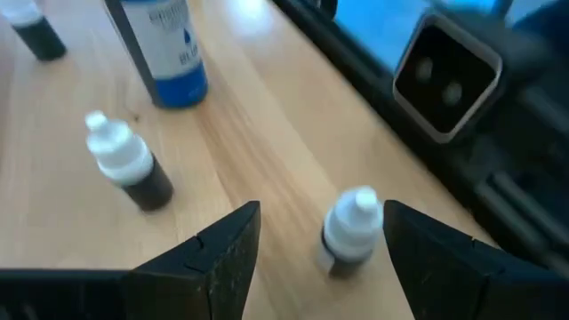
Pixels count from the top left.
Under 2 inches from the camera, point (79,262)? no
How far off is point (52,17) from whoever took this picture? [inches] ~8.7 inches
Depth reading at point (524,79)? [inches] ~4.3 inches
So how far is point (79,125) from point (198,156)? [inches] ~2.9 inches
What's the length of the vector from point (7,160) to point (52,17)? [inches] ~5.7 inches
I'm checking: point (79,125) further than 10 inches from the camera? no
